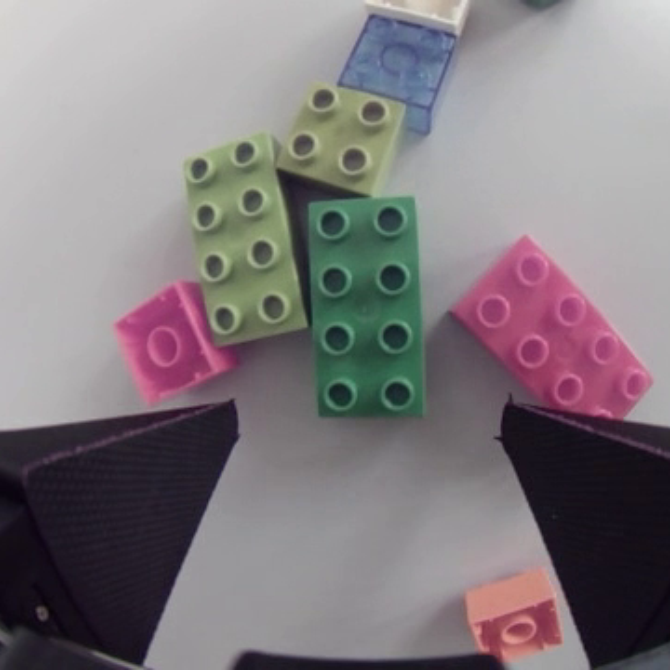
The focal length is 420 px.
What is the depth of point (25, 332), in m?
0.158
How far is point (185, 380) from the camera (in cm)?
12.4
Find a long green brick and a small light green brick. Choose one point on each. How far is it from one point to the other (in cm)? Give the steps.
Long green brick: pixel (367, 287), depth ~ 11.6 cm
Small light green brick: pixel (341, 146), depth ~ 11.7 cm
Difference in the image plane ~ 4.2 cm
Depth difference = 11.7 - 11.6 = 0.1 cm
Distance = sqrt(difference in the image plane**2 + depth difference**2) = sqrt(4.2**2 + 0.1**2) = 4.2 cm
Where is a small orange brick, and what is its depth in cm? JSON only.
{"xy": [510, 603], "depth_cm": 11.4}
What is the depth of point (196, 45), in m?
0.145
